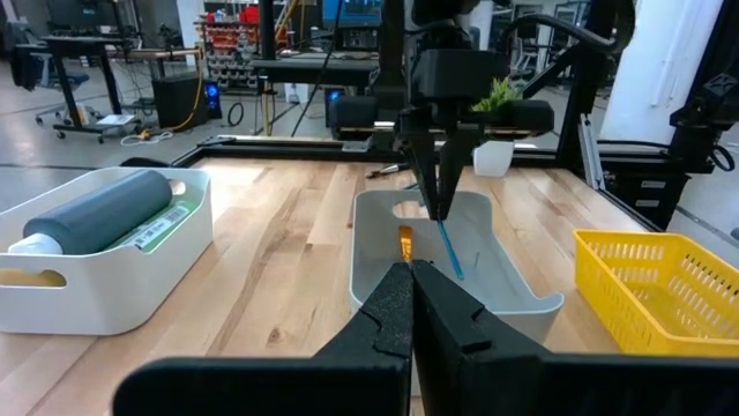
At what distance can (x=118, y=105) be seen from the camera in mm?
3385

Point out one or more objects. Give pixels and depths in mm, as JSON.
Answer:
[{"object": "dark grey-blue squeeze tube", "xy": [99, 214], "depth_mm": 337}, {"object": "white bin", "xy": [69, 272], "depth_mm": 277}]

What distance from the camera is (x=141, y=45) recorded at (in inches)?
133.29

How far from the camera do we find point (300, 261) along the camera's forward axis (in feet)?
1.375

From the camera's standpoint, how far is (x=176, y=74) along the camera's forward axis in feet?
11.165

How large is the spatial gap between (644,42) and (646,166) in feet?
8.320

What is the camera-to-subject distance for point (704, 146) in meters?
0.705

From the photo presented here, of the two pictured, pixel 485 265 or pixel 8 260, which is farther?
pixel 485 265

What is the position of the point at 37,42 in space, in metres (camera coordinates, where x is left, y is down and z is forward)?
(2.861, -1.445, 3.163)

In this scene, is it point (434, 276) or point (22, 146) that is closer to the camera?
point (434, 276)

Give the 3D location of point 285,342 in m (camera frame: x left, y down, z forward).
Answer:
(0.073, 0.110, 0.313)

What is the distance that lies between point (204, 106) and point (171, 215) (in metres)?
3.557

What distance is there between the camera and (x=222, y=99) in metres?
4.019

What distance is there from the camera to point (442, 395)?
70 millimetres

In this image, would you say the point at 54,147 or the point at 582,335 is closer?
the point at 582,335

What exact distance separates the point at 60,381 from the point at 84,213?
0.453ft

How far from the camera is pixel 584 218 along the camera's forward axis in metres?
0.531

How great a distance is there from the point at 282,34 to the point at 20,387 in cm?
115.5
